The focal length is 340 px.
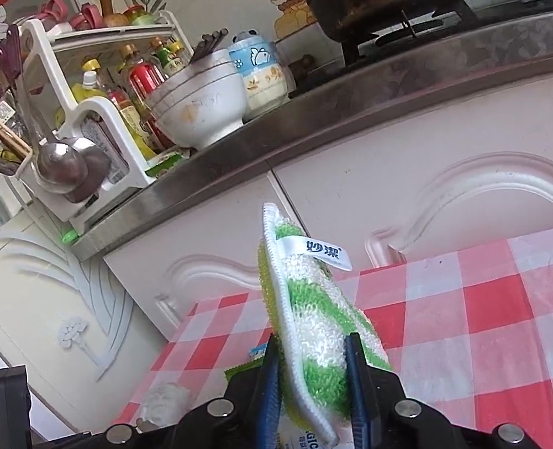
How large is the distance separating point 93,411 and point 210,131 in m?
0.574

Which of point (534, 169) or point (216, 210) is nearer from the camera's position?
point (534, 169)

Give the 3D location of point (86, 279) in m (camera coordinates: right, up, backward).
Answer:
(-0.395, -0.102, -0.612)

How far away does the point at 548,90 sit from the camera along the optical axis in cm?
22.0

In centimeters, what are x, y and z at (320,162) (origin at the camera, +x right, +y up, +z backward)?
(4.5, 6.5, -34.6)

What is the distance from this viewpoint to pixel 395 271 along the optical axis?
34.0 centimetres

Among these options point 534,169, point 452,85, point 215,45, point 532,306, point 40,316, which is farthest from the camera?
point 40,316

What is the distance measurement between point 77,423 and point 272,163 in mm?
602

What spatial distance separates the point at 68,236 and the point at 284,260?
57.7cm

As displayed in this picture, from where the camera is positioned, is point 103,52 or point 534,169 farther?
point 103,52

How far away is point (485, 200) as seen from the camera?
29.9 cm

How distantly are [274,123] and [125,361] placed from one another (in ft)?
1.952

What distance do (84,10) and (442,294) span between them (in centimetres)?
73.2

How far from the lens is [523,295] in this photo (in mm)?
216

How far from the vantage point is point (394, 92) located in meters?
0.262

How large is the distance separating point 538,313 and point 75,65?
738 millimetres

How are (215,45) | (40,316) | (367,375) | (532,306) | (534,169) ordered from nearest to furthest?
(367,375)
(532,306)
(534,169)
(215,45)
(40,316)

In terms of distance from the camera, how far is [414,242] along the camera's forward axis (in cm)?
35.3

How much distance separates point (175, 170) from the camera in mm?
389

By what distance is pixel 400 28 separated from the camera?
0.460 m

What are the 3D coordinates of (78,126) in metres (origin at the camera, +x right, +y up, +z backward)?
(-0.304, 0.155, -0.439)

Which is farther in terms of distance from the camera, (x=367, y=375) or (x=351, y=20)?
(x=351, y=20)

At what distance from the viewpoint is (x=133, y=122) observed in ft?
1.626
